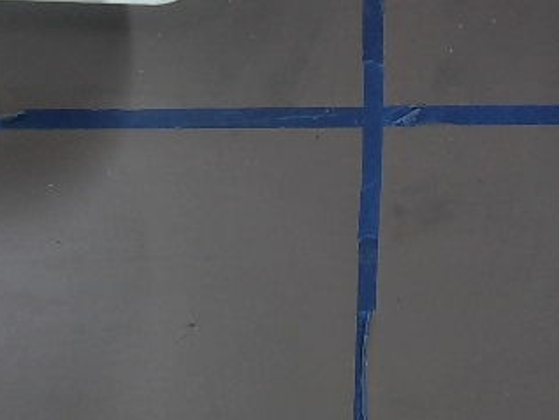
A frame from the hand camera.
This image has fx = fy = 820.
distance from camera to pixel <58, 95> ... 41.0 cm
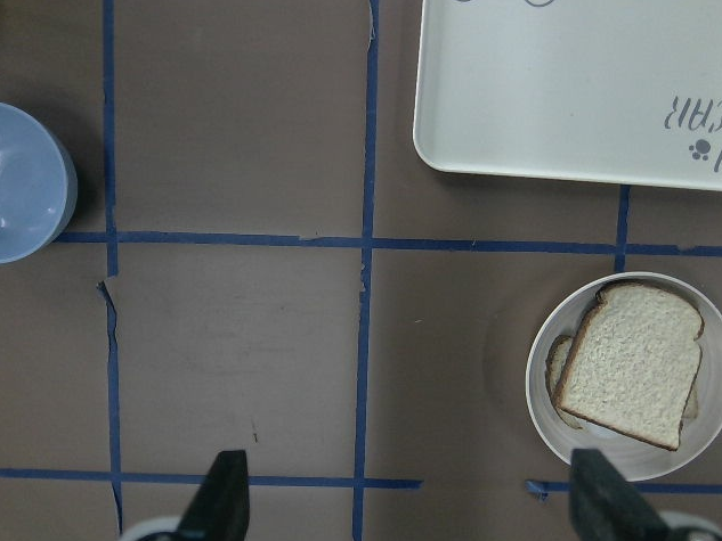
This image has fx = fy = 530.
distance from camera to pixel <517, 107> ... 48.5 cm
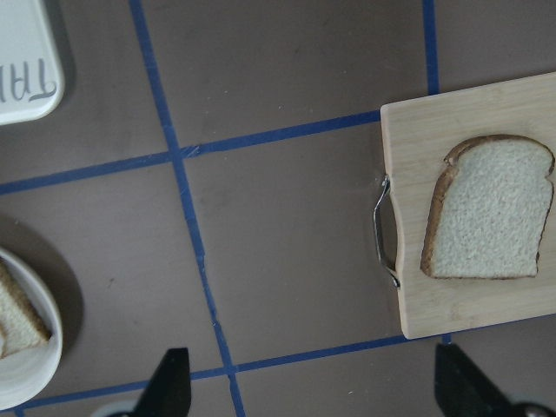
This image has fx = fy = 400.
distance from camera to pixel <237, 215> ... 38.6 cm
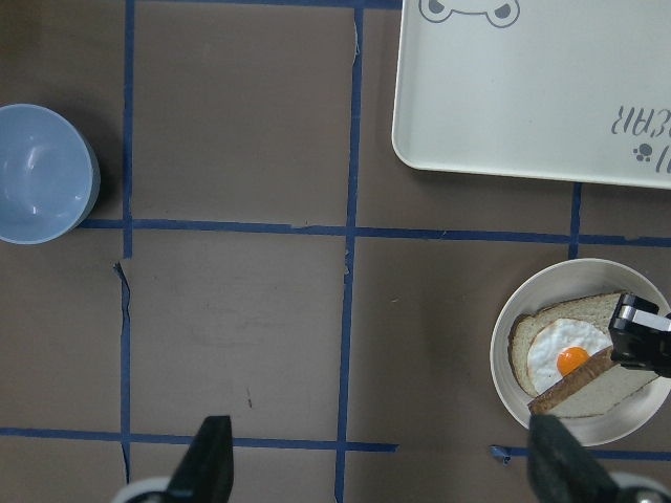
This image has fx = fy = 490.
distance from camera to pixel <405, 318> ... 52.9 cm
